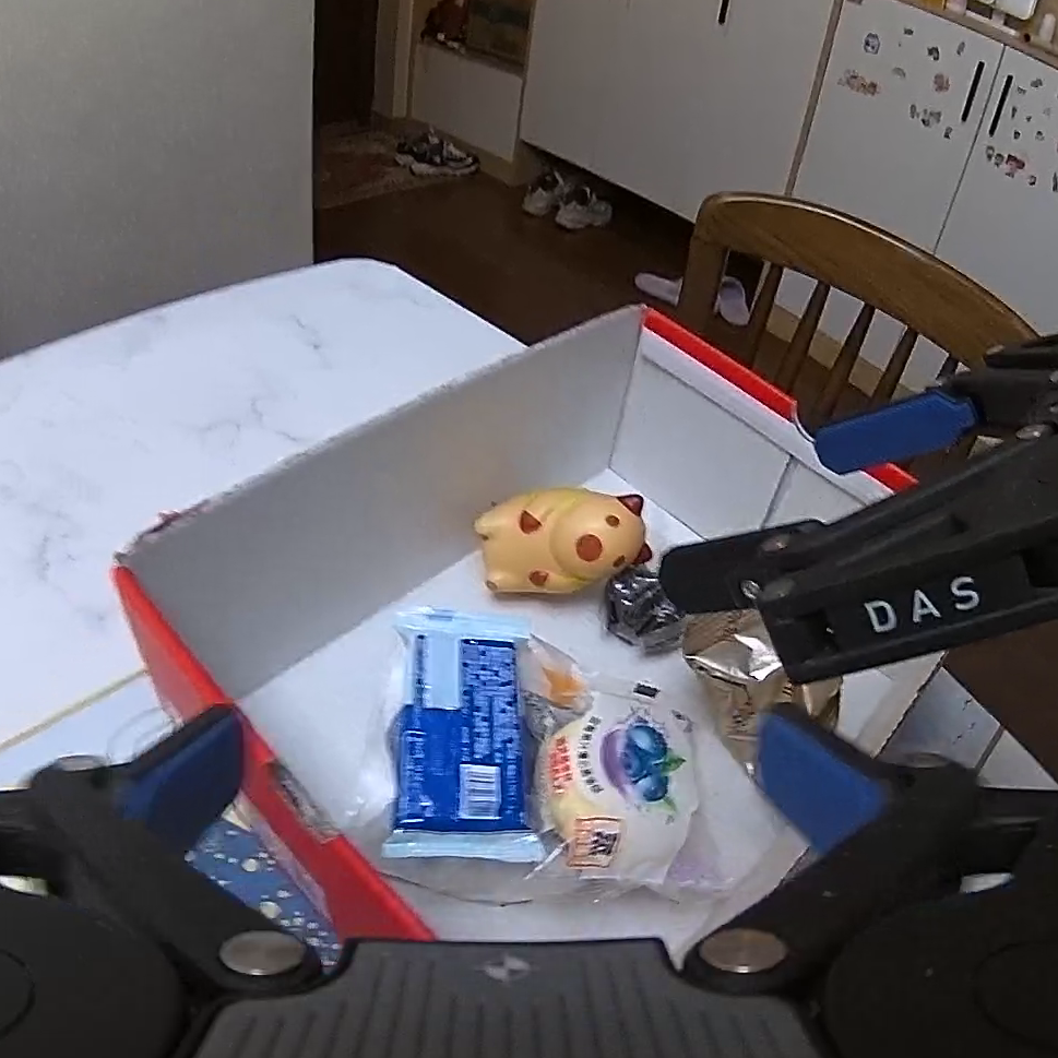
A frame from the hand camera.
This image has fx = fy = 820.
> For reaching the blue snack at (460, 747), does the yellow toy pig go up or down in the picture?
Down
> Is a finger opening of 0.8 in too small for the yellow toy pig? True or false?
True
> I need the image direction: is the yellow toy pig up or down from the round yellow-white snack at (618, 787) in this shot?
Up
